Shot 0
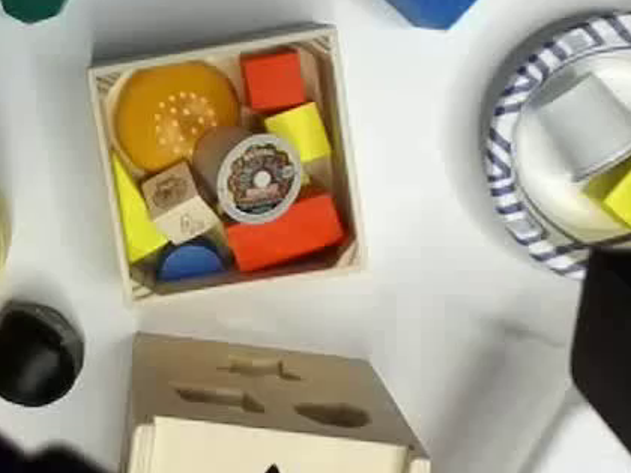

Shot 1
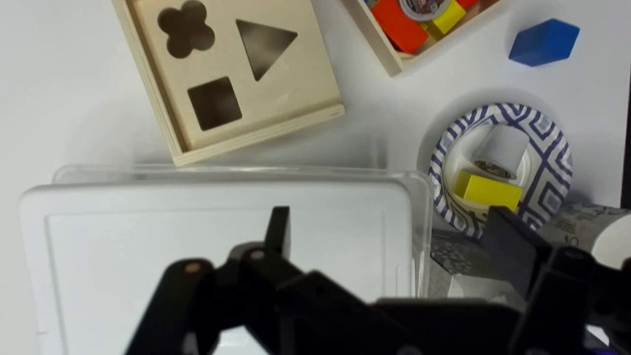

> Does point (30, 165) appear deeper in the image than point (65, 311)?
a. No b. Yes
b.
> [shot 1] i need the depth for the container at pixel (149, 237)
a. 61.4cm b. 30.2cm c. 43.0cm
b.
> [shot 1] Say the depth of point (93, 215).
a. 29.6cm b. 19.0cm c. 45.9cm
a.
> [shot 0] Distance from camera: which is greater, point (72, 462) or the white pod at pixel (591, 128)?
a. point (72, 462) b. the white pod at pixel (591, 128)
b.
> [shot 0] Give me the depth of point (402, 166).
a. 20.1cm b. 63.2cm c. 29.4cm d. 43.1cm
b.
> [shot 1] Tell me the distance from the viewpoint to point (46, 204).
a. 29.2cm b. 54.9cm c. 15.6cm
a.
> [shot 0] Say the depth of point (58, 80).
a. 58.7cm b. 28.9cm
a.
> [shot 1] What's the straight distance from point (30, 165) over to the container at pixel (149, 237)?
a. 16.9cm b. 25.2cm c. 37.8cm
a.
